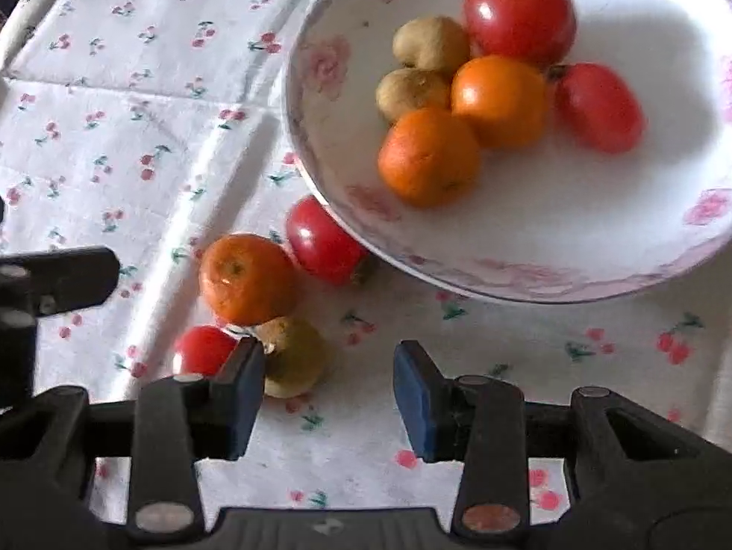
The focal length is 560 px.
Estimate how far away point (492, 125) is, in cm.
17.3
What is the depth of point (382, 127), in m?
0.203
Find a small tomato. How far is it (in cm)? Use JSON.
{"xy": [203, 352], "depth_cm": 17.3}
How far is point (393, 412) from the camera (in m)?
0.170
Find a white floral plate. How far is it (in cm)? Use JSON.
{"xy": [695, 229], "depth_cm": 14.1}
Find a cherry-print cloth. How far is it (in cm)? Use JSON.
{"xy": [143, 64], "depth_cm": 27.6}
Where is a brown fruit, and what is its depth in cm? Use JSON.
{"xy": [296, 356], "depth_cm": 16.6}
